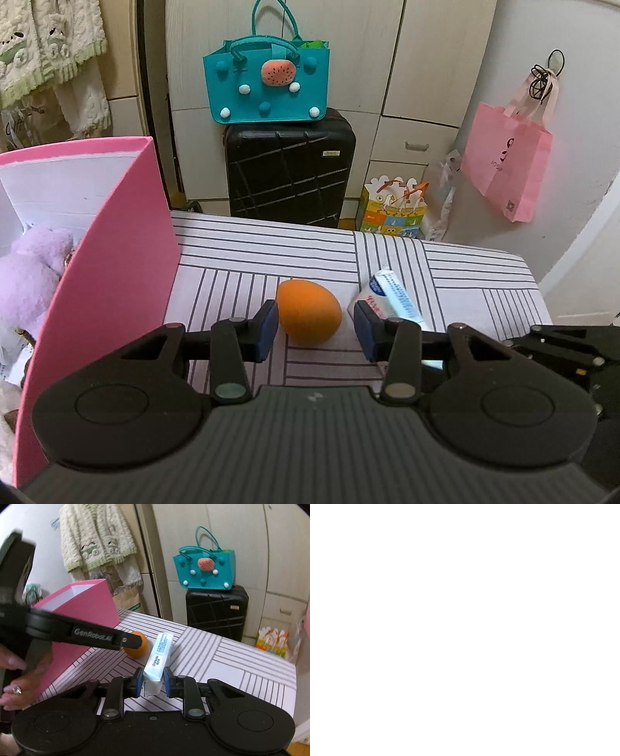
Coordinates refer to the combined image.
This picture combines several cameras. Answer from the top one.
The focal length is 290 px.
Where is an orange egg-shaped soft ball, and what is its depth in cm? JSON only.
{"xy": [310, 316], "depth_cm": 17.4}
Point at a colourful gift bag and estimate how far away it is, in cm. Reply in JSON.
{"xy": [393, 212], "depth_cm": 106.0}
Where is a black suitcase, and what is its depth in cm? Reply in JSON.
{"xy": [291, 171], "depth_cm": 76.1}
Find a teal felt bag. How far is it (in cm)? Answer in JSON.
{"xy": [272, 85], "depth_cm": 59.5}
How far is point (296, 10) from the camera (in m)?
0.621
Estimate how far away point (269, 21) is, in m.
0.636
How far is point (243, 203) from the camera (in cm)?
81.3
